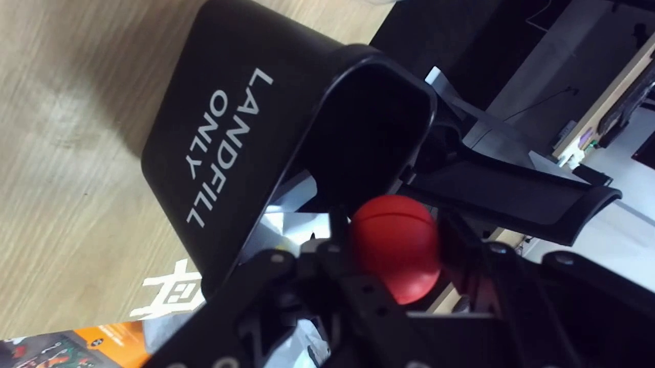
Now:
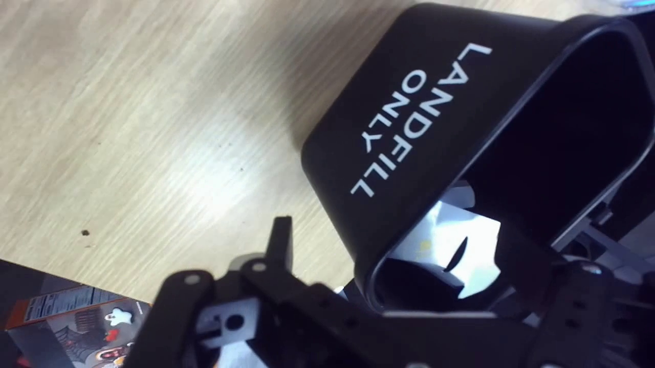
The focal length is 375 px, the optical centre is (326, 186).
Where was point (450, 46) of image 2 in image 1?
[241, 67]
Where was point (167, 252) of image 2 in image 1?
[36, 288]
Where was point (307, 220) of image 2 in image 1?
hidden
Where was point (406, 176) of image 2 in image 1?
[225, 208]
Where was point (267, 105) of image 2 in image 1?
[87, 129]
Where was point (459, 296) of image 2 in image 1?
hidden
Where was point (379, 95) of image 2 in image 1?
[194, 112]
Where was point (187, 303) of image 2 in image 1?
on the gripper
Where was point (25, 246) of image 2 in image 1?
out of view
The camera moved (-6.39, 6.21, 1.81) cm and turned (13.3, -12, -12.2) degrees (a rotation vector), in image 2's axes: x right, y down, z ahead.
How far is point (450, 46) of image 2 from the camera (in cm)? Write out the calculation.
In image 1: (241, 67)
Lens distortion: small
Corrected for the turn = (241, 67) rotated by (-13.3, 12, 12.2) degrees = (339, 153)
Parallax in x = 339 - 450 = -111 px
Pixels from centre = 339 - 326 = 13 px
Depth = (focal length * move right - pixels from centre * move ahead) / parallax = (375 * (-6.39) - 13 * 1.81) / (-111) = (-2396.25 - 23.53) / (-111) = -2419.78 / (-111) = 21.8 cm
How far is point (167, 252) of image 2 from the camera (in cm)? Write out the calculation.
In image 1: (36, 288)
Lens distortion: small
Corrected for the turn = (36, 288) rotated by (-13.3, 12, 12.2) degrees = (109, 314)
Parallax in y = 314 - 252 = 62 px
Pixels from centre = 314 - 186 = 128 px
Depth = (focal length * move down - pixels from centre * move ahead) / parallax = (375 * 6.21 - 128 * 1.81) / 62 = (2328.75 - 231.68) / 62 = 2097.07 / 62 = 33.8 cm
